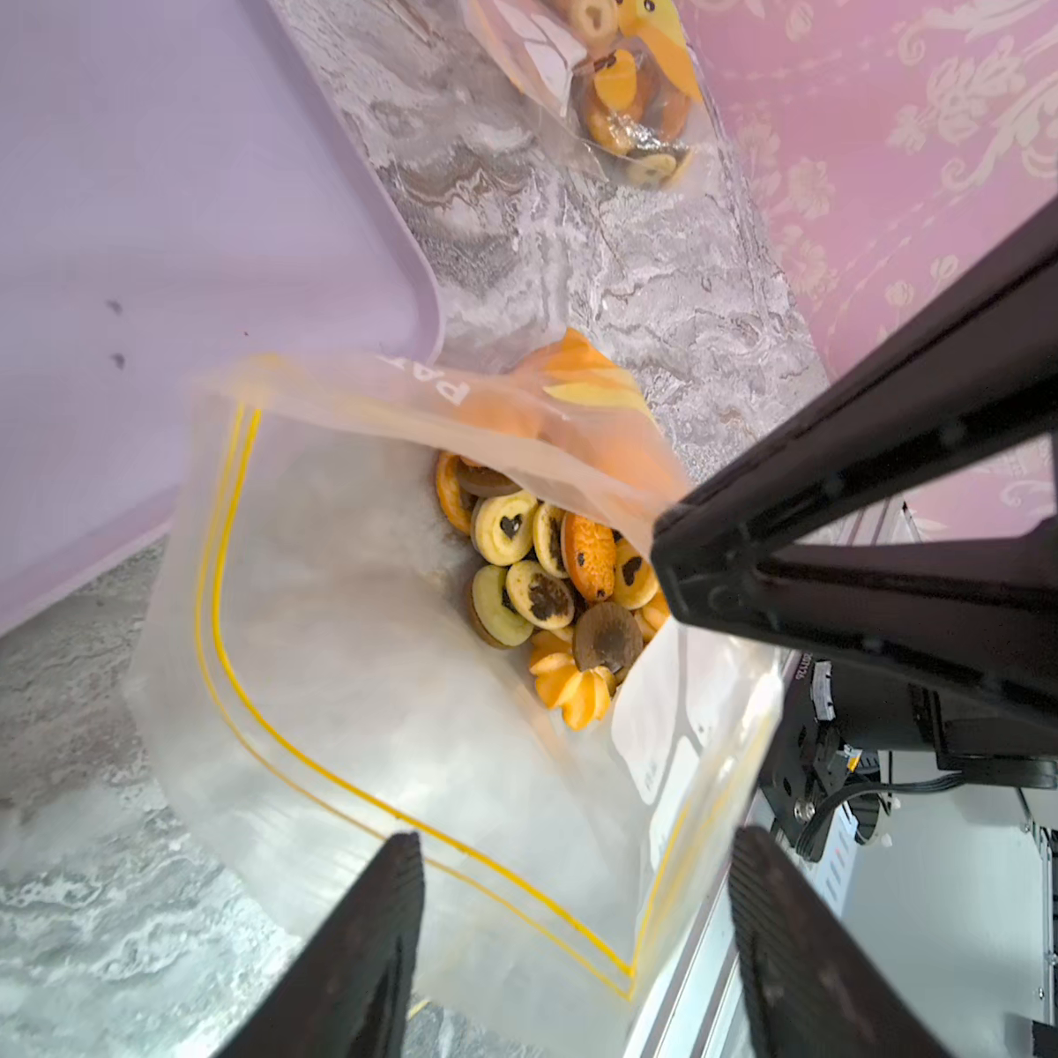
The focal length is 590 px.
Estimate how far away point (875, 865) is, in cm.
42.9
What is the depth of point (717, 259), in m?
0.443
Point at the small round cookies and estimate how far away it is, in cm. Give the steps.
Position in the image: (541, 587)
Edges: (506, 578), (575, 616)
Apparent span = √((575 − 506)² + (616 − 578)²) = 79 px
Actual span ≈ 3.0 cm
Distance from the camera = focal length × actual span / apparent span = 590 × 3.0 / 79 = 22.4 cm
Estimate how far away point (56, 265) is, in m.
0.158
